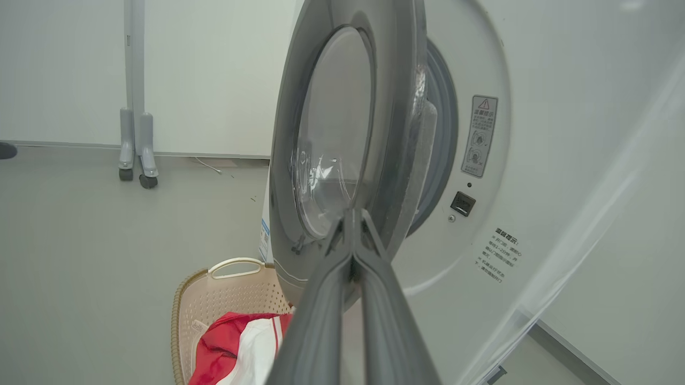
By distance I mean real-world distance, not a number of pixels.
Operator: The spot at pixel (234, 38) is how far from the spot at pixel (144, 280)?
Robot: 900mm
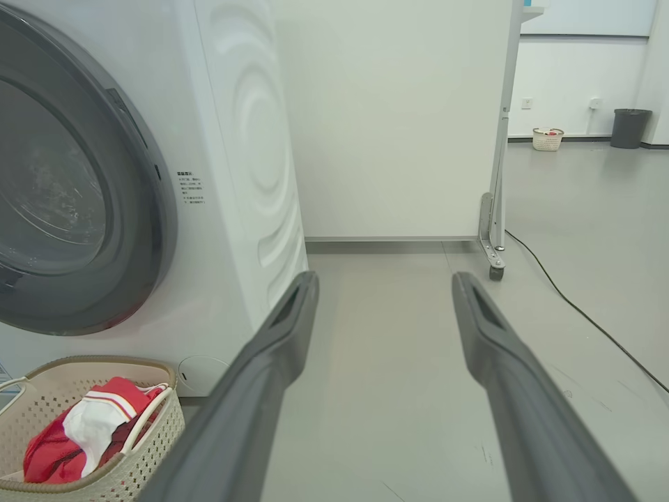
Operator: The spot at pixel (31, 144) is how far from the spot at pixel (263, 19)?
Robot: 452mm
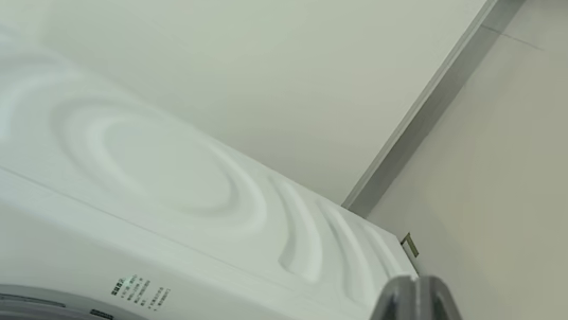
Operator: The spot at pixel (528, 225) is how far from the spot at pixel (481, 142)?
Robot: 255mm
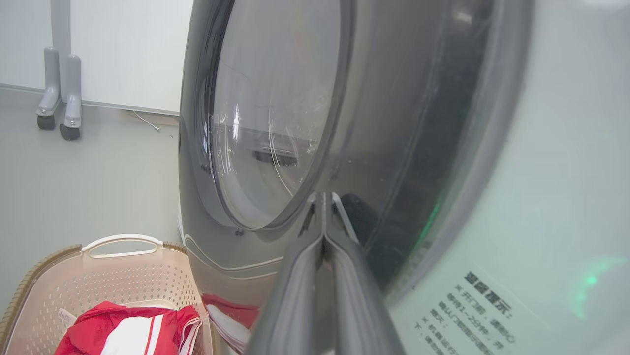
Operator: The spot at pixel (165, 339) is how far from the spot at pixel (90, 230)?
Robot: 425mm
